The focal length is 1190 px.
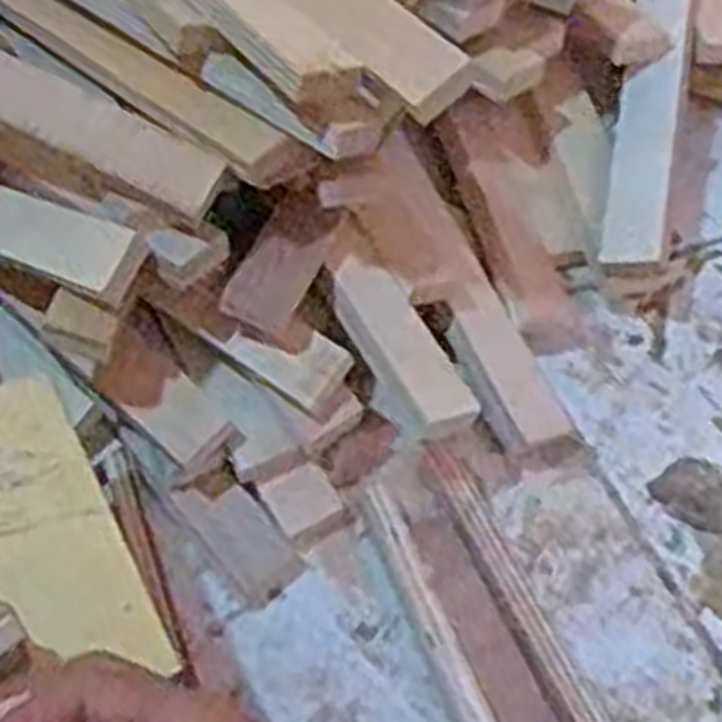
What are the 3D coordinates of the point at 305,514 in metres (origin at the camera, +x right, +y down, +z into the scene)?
(-0.035, 0.088, 0.727)

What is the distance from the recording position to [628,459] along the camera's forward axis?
764 millimetres

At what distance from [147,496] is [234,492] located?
5.2cm

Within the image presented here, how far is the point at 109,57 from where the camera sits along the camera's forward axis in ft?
2.286

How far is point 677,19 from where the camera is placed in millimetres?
860

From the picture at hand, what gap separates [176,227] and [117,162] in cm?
5.8

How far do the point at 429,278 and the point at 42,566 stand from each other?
0.299 meters

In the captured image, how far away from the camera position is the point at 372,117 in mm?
636

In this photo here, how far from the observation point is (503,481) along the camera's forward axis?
746mm

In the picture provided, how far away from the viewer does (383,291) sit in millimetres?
729

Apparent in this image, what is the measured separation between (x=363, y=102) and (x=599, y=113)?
28.2 centimetres

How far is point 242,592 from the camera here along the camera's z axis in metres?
0.710

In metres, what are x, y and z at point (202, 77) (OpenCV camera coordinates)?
(-0.090, -0.162, 0.660)

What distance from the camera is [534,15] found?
823 millimetres

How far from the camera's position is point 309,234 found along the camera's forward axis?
0.701 metres

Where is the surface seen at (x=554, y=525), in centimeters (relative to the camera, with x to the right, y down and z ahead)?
(10.9, 9.2, 74.0)
